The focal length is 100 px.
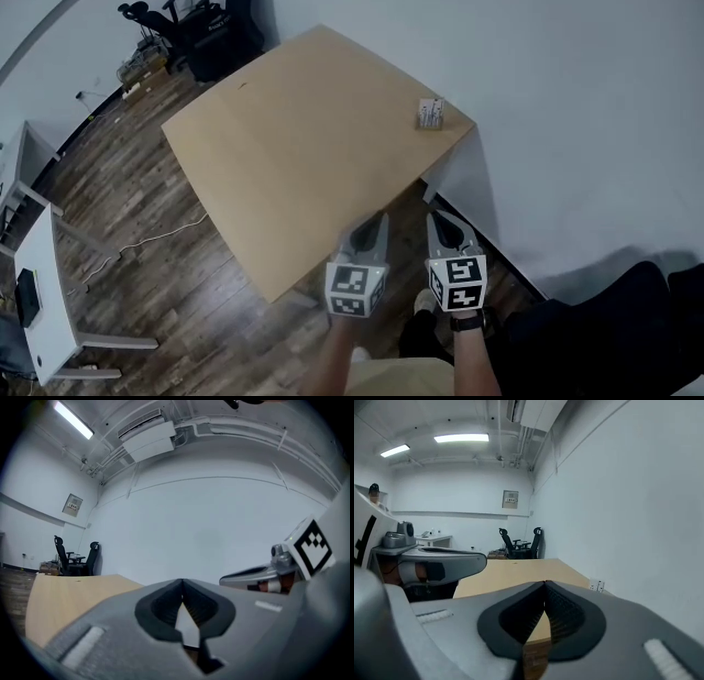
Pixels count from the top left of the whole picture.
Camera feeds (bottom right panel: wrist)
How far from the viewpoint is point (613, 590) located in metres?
0.519

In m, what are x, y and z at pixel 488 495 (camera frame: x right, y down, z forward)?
(-1.302, -1.356, 3.032)

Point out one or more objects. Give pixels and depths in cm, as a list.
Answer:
- card stand (596, 585): 50.8 cm

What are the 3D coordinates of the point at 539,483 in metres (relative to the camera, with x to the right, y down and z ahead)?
(0.243, -1.445, 2.442)

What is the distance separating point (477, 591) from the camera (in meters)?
0.637

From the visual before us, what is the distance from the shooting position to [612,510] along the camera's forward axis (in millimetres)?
544

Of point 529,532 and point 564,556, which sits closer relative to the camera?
point 564,556

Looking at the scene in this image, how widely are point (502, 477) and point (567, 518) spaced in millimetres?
2819

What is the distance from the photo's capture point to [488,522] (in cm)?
325.4

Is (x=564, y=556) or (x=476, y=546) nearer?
(x=564, y=556)

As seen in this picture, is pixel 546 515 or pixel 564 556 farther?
pixel 546 515

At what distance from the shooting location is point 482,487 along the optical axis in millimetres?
2962

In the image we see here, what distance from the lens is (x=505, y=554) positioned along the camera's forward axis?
3.106 m

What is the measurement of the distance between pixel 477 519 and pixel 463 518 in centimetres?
46.9

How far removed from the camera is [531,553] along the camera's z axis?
2.100m

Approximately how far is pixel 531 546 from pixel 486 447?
2917 millimetres

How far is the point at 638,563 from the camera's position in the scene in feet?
1.221

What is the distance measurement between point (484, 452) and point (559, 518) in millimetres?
2972
